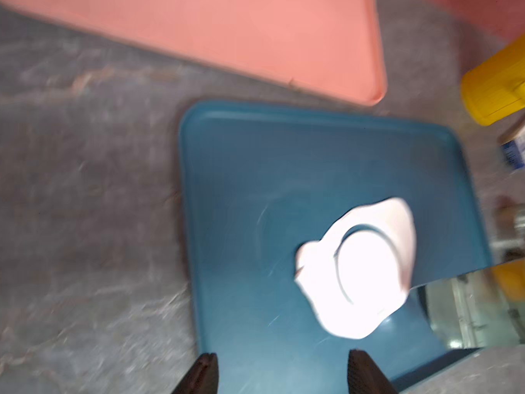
Pushing the round dumpling wrapper at (364, 268) from its right side in the image, would it travel toward the middle or the edge of the photo? Answer: the middle
Scanning the image from right to left, is the shiny metal blade at (517, 304) passed before the round dumpling wrapper at (364, 268)? Answer: yes
